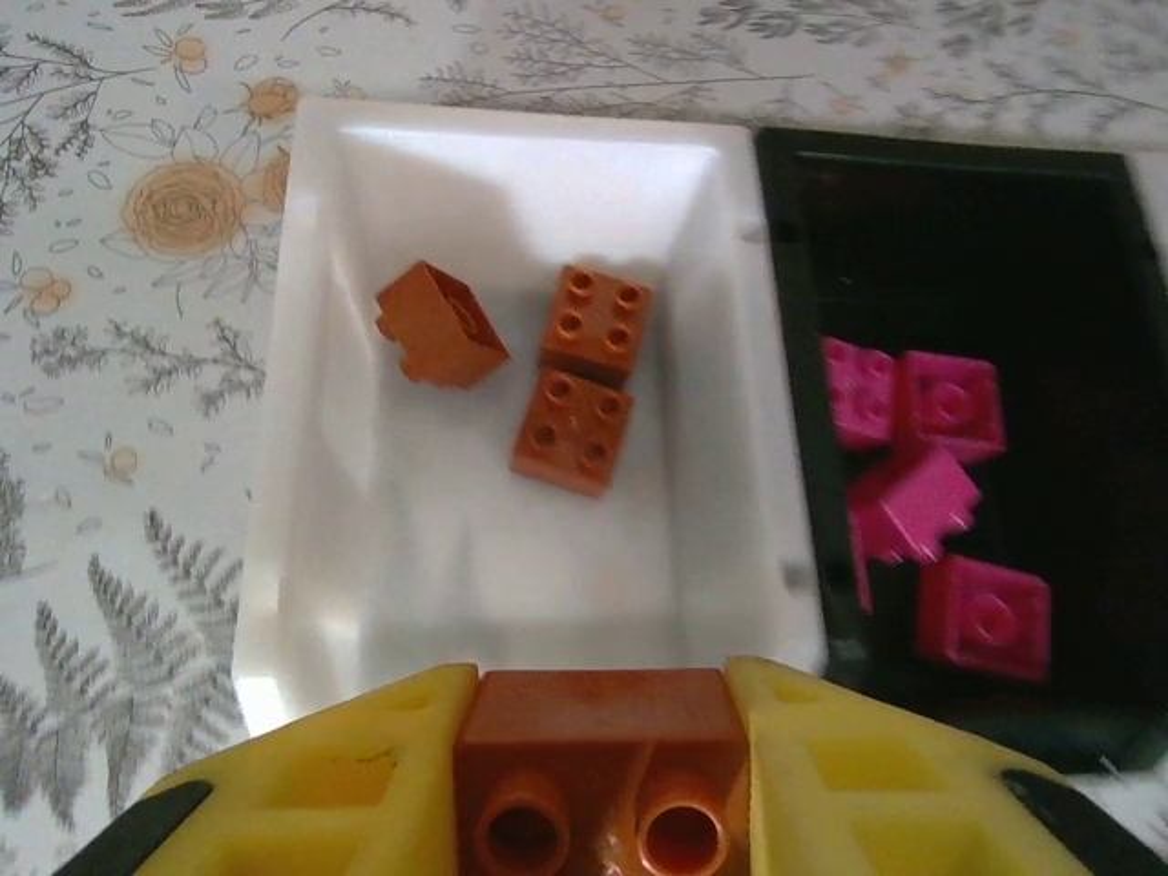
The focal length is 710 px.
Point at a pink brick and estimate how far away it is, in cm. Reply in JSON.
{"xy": [982, 619], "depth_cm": 22.0}
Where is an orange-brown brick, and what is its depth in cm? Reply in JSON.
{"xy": [431, 314], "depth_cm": 21.2}
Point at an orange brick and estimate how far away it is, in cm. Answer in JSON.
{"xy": [597, 320], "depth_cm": 23.3}
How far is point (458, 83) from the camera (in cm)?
28.4
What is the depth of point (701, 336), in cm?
20.7
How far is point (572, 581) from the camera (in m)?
0.227
